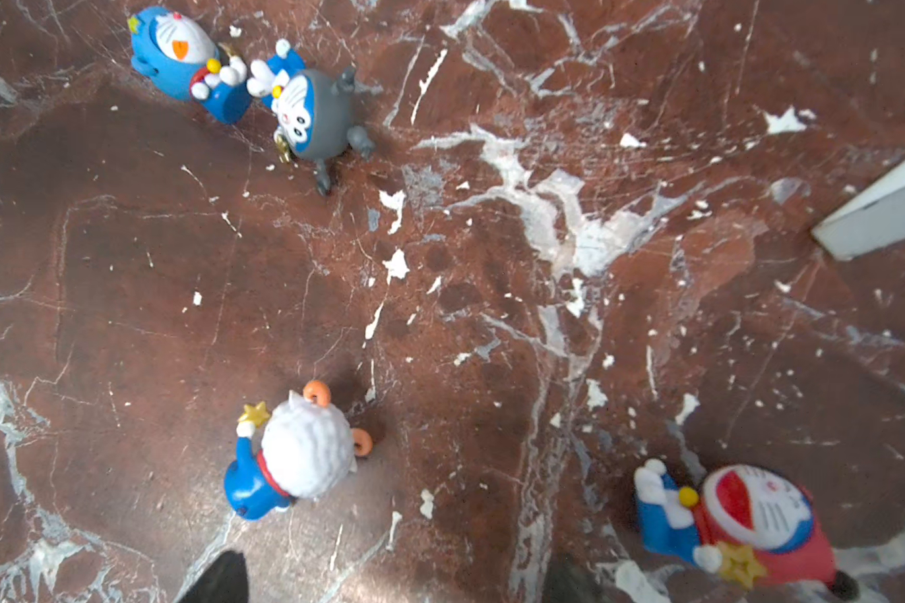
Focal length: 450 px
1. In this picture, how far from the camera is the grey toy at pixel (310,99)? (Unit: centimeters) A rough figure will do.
The depth is 16 cm.
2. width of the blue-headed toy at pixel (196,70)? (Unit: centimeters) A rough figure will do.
3 cm or so.
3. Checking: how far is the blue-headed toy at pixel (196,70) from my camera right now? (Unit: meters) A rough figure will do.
The camera is 0.18 m from the blue-headed toy at pixel (196,70).
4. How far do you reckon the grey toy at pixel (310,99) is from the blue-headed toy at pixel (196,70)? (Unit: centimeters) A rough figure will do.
Roughly 6 cm in a straight line.
